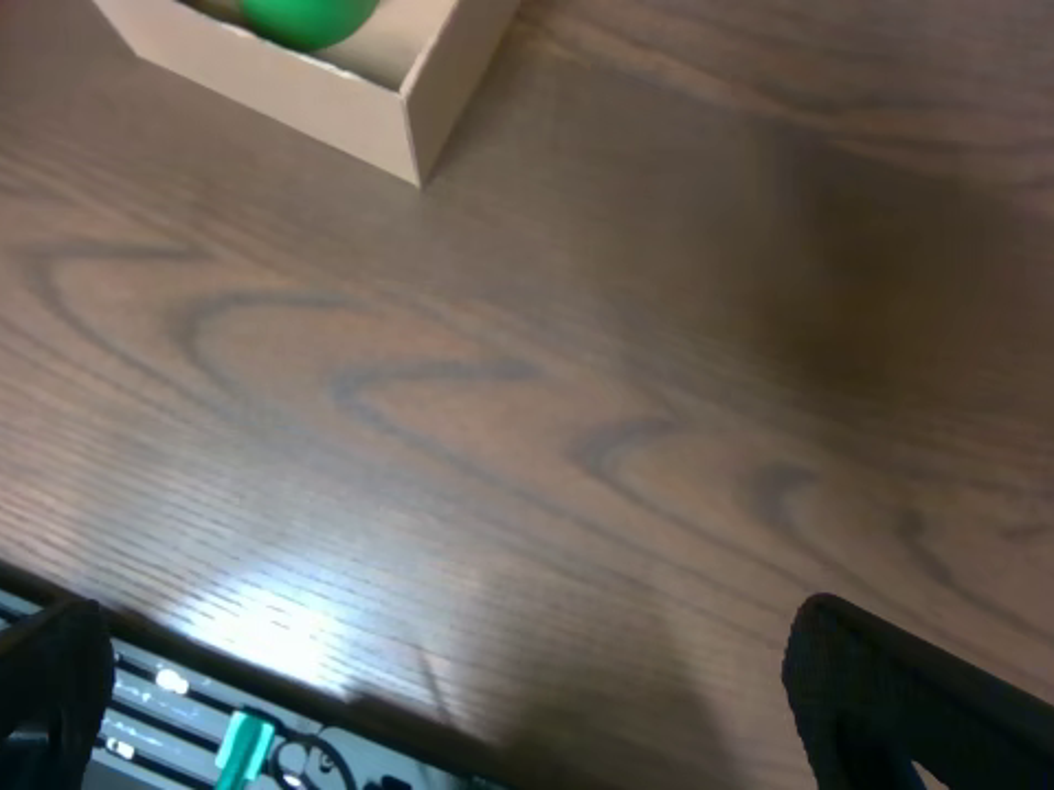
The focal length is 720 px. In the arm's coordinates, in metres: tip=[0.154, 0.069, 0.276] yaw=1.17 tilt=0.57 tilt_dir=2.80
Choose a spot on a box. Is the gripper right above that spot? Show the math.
Box: pixel (369, 95)
Spot straight below the gripper: (465, 534)
Offset right in the image: about -0.042 m
Offset up in the image: about 0.196 m
Image right, in the arm's axes = (cos(yaw), sin(yaw)) = (cos(1.17), sin(1.17)) = (0.390, 0.921)
Image up, in the arm's axes = (-sin(yaw), cos(yaw)) = (-0.921, 0.390)
Move = offset right * image right + offset up * image up = -0.042 * (0.390, 0.921) + 0.196 * (-0.921, 0.390) = (-0.197, 0.038) m
New position = tip + move = (0.154, 0.069) + (-0.197, 0.038) = (-0.043, 0.107) m
Length of the move = sqrt((-0.197)^2 + 0.038^2) = 0.201 m
Lined up (within 0.02 m)? 0.201 >= 0.02, so no
